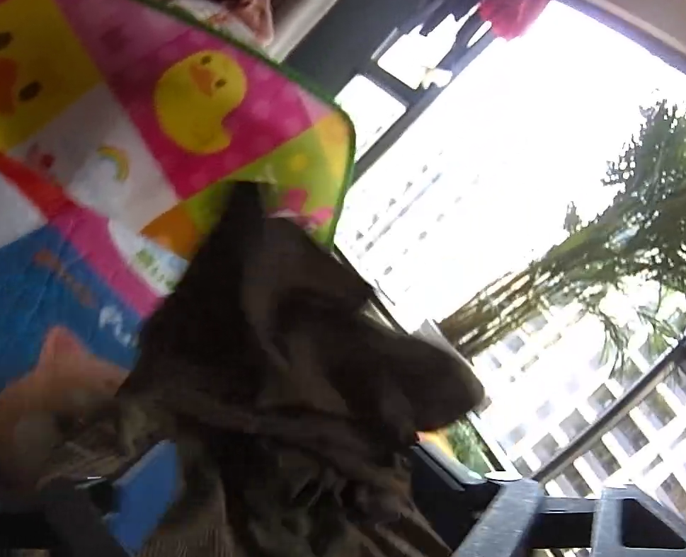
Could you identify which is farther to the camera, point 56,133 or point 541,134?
point 541,134

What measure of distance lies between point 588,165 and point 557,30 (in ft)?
2.79

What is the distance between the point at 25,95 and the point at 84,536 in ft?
2.06

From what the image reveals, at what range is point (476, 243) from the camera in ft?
8.56

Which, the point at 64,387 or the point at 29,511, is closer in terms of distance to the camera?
the point at 29,511

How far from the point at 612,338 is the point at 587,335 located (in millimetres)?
126

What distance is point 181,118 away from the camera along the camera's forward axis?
0.59m

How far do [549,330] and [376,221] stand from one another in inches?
47.42

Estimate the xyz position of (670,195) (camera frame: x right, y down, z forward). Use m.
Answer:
(1.318, -0.355, 1.823)

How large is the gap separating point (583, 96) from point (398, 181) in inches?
44.84

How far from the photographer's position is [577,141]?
2375 mm

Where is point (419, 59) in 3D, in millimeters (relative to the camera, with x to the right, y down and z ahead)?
(484, -1339, 3030)

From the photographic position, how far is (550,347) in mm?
2172

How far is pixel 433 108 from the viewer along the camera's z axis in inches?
114.80

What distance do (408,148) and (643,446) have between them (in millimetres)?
1984

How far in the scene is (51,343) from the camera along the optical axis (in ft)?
0.85

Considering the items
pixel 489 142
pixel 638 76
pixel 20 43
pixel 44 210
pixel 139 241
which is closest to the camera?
pixel 44 210

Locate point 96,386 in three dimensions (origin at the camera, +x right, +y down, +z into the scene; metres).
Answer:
(-0.135, 0.058, 0.265)

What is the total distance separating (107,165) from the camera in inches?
22.23

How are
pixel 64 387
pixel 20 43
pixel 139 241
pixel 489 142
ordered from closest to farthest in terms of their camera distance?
pixel 64 387 → pixel 139 241 → pixel 20 43 → pixel 489 142

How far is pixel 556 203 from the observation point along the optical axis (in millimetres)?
2391

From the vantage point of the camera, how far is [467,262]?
262.0cm

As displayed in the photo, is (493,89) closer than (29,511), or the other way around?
(29,511)
